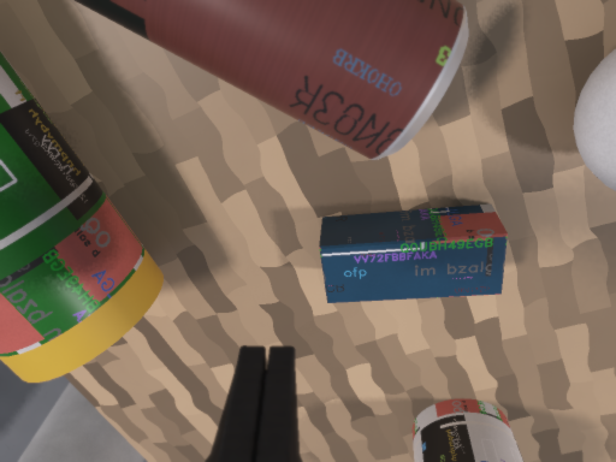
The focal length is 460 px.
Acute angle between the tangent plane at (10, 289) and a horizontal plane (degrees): 24°
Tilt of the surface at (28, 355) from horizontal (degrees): 2°
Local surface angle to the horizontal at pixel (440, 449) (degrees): 87°
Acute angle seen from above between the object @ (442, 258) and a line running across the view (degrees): 8°
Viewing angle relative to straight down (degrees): 32°
